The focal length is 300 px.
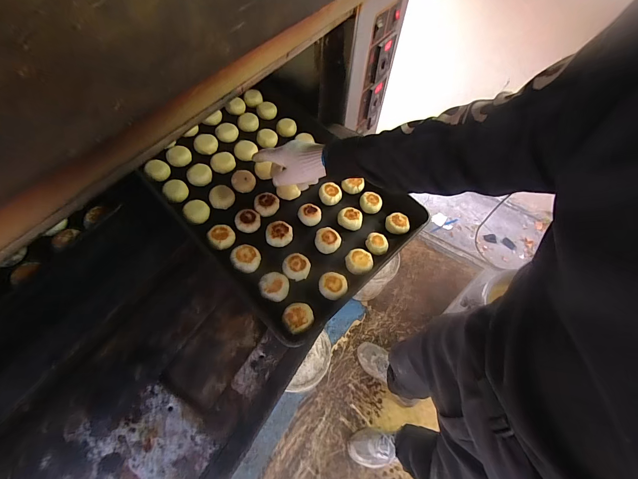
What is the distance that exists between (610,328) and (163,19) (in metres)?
0.337

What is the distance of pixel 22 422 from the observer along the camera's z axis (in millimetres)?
416

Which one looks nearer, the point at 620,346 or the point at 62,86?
the point at 62,86

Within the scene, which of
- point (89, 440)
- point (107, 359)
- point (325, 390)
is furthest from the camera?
point (325, 390)

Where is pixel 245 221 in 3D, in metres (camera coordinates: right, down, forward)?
(-0.141, -0.035, 0.577)

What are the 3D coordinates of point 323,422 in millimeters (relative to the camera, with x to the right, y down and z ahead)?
(15, 671, 1095)

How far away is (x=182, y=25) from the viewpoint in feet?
0.583

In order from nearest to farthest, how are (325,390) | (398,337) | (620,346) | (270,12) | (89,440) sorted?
(620,346), (270,12), (89,440), (325,390), (398,337)

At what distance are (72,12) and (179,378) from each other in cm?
47.7

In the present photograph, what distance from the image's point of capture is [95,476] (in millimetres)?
398

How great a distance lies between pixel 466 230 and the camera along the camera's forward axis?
2.371 metres

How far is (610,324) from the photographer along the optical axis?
0.652 feet

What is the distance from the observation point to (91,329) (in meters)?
0.479

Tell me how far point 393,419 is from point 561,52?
2.388 metres

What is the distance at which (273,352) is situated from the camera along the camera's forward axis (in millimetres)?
492

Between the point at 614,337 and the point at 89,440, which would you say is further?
the point at 89,440

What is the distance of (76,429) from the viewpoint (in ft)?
1.386

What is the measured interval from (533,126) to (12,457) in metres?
0.741

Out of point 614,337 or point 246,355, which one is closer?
point 614,337

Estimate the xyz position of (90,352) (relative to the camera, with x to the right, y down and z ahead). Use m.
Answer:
(-0.355, 0.176, 0.464)

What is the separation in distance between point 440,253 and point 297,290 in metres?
1.126

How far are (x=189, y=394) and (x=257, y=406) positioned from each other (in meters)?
0.106

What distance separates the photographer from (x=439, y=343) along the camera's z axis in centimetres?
59.6
